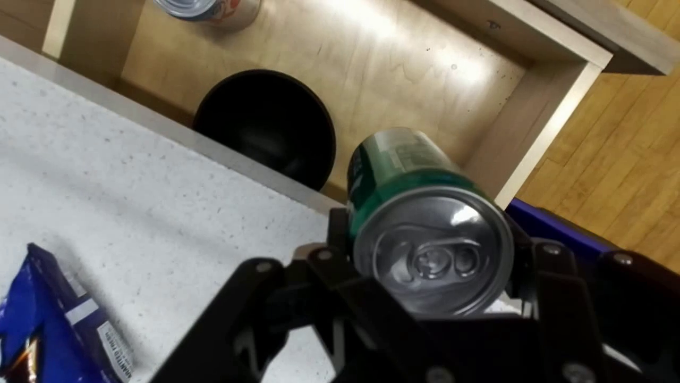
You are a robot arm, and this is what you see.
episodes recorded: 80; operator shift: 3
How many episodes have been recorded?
80 episodes have been recorded.
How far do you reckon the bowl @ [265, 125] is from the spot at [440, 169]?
23.9 centimeters.
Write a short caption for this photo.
A gripper holds a green can above an open wooden drawer.
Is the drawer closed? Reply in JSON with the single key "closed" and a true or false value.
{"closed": false}
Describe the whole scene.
A dark gripper is holding a green drink can with a silver top near an open wooden drawer. The drawer has a black bowl and another can in it. A speckled pale countertop runs along the left, with a shiny blue packet on it, and there is a wooden floor on the right.
